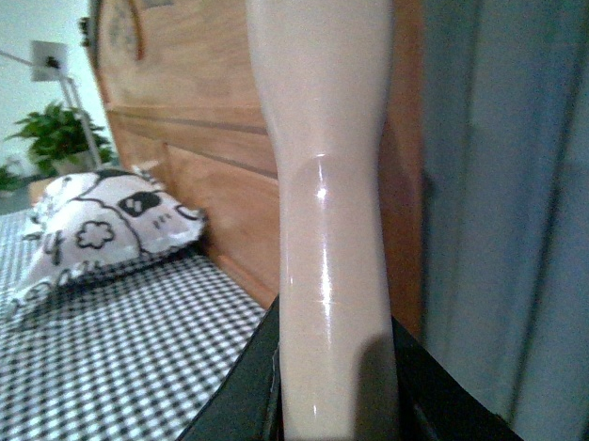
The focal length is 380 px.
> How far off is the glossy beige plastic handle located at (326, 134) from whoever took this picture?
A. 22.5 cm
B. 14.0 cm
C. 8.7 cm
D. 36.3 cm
C.
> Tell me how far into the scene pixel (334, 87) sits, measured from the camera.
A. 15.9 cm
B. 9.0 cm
B.
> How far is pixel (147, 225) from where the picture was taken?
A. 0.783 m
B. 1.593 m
A.
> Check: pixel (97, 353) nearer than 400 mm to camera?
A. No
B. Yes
A.
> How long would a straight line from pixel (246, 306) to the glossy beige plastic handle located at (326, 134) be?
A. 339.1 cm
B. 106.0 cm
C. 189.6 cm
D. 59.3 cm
D.
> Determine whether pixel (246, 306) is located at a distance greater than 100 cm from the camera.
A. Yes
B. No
B.
